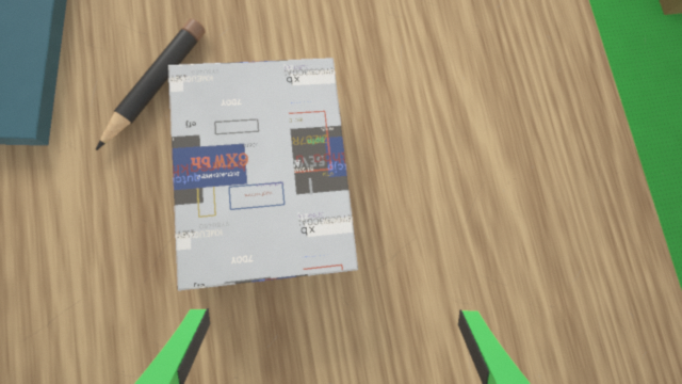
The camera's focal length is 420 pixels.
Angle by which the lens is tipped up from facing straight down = 13 degrees
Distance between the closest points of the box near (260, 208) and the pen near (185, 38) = 11 millimeters
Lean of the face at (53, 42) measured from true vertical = 1 degree
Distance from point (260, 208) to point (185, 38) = 112 millimeters
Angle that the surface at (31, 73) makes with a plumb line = 90 degrees
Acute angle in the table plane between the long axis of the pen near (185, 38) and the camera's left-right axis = 58 degrees
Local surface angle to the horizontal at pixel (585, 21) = 0 degrees
